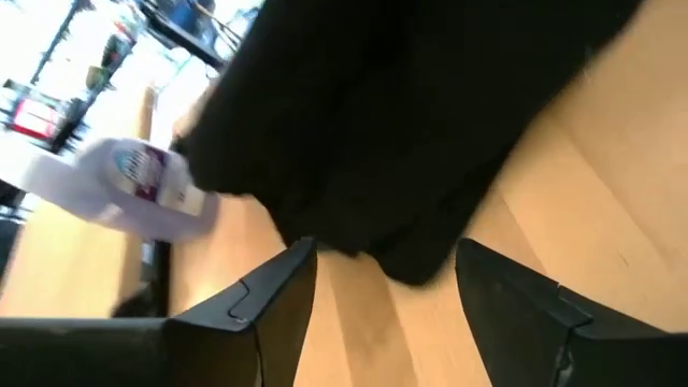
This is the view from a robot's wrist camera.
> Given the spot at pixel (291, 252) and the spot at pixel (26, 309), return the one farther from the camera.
the spot at pixel (26, 309)
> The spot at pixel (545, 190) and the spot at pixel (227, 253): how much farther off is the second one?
approximately 6.9 in
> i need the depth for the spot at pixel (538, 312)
approximately 2.5 in
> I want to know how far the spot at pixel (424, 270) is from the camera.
approximately 8.9 in
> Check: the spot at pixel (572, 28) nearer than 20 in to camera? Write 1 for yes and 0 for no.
1
